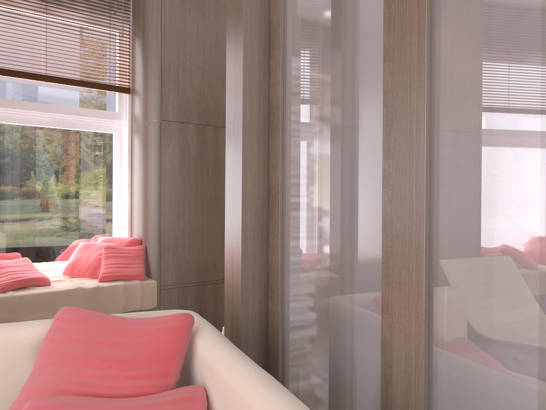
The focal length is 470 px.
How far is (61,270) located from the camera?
12.9 feet

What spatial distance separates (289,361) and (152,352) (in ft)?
1.63

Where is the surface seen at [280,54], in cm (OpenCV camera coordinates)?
(3, -54, 169)

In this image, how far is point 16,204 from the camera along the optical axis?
3787 millimetres

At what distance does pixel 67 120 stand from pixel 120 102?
48 centimetres

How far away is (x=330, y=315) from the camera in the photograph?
1385 mm

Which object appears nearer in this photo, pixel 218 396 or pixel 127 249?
pixel 218 396

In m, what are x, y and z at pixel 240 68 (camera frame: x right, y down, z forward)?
(-0.12, -0.51, 1.76)

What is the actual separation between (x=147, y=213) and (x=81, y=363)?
2.59 meters

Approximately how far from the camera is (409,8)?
3.23 feet

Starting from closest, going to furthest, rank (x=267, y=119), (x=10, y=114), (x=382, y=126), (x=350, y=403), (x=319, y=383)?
(x=382, y=126), (x=350, y=403), (x=319, y=383), (x=267, y=119), (x=10, y=114)

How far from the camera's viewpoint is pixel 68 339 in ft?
4.75

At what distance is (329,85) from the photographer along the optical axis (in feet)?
4.59

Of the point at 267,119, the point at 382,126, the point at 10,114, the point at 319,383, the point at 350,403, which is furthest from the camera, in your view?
the point at 10,114

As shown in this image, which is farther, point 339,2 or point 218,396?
point 339,2

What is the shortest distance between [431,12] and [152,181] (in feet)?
10.3

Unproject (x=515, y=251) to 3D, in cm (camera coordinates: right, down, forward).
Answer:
(39, 8, 76)

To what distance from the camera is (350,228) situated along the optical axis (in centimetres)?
129

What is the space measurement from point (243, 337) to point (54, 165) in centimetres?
291

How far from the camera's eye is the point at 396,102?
3.35ft

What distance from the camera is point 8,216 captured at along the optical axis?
3.75m

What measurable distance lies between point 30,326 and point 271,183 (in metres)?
0.94

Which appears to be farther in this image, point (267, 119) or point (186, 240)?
point (186, 240)
